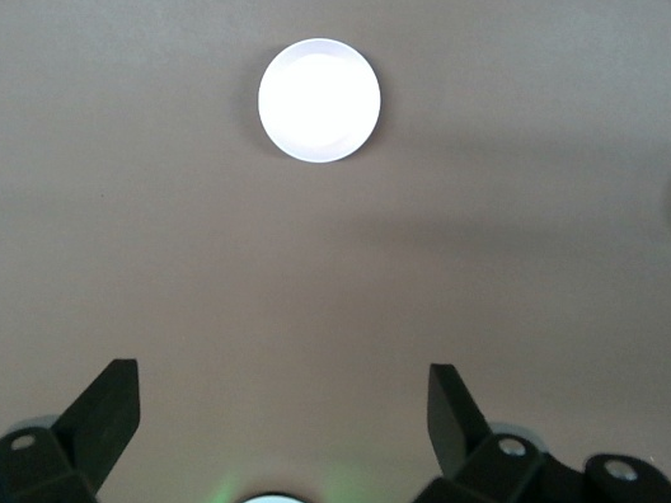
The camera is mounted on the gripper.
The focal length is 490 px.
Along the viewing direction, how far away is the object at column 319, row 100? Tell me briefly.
It's 20.4 inches away.

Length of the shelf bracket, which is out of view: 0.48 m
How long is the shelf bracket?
The shelf bracket is given as 0.48 m long.

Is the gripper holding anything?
No, nothing is held between the fingers.

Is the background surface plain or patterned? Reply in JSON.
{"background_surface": "plain"}

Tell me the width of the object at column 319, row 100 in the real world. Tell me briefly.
4.9 inches

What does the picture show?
A plain greyish-beige surface with a bright white round disc near the top, and two black gripper fingers reaching in from the bottom corners.

